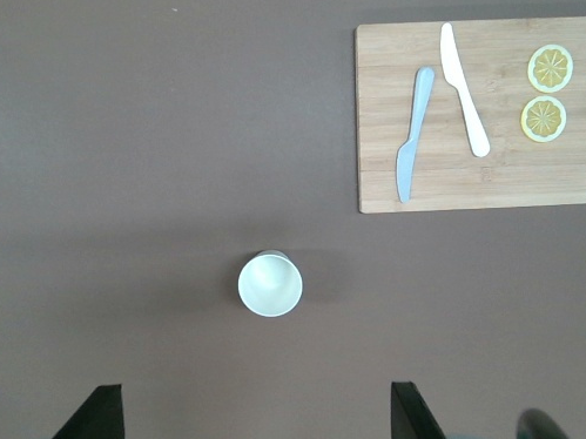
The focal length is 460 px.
(1) In the direction the gripper is pointing, how far off is the cup?
Solution: 0.427 metres.
